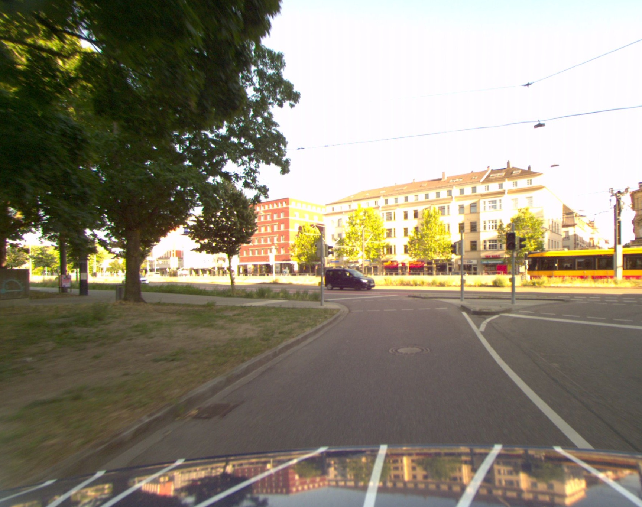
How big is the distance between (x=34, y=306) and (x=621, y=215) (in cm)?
3529

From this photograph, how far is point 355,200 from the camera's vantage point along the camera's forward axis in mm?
75802

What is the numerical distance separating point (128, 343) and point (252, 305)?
8.72 m

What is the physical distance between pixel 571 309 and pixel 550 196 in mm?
51024

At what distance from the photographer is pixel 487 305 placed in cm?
1404

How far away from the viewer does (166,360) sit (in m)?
6.85

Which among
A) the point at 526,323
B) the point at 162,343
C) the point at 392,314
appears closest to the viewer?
the point at 162,343

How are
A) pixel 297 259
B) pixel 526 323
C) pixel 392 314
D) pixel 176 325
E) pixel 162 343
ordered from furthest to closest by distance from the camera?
1. pixel 297 259
2. pixel 392 314
3. pixel 176 325
4. pixel 526 323
5. pixel 162 343

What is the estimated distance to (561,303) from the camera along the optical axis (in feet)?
45.0

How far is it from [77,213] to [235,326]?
4448mm

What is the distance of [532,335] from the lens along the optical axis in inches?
292

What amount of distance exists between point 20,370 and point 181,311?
25.8 ft

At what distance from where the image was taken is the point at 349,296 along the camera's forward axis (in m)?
22.1

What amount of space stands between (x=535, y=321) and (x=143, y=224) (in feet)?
48.7

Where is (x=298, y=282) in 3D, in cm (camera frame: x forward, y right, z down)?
(3881, -214, 328)

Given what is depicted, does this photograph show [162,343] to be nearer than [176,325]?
Yes

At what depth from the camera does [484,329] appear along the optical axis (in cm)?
846

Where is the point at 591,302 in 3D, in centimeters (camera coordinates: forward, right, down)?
(1358, 1261, 224)

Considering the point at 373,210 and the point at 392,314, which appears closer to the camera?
the point at 392,314

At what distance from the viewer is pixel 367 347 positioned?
726 centimetres

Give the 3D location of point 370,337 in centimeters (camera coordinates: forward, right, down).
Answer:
(834, 130, 212)

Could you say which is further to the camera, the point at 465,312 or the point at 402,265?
the point at 402,265

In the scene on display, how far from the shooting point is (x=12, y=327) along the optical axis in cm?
1031
